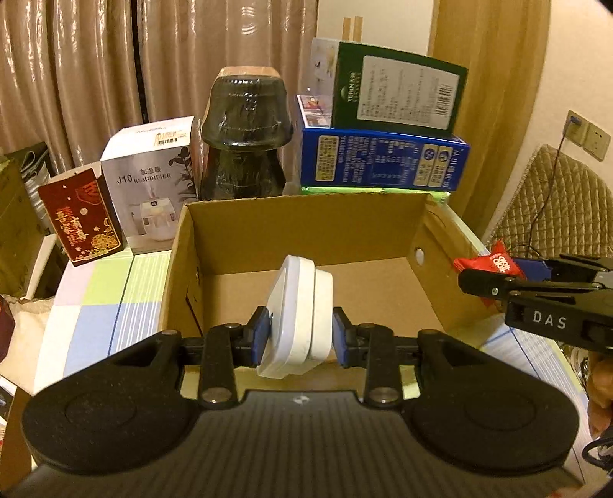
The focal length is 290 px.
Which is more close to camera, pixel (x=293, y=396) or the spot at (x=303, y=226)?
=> Pixel (x=293, y=396)
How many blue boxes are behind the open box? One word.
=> One
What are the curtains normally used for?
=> Covering a window
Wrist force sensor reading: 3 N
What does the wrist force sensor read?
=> The wrist force sensor reads 3 N.
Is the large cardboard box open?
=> Yes, the large cardboard box is open.
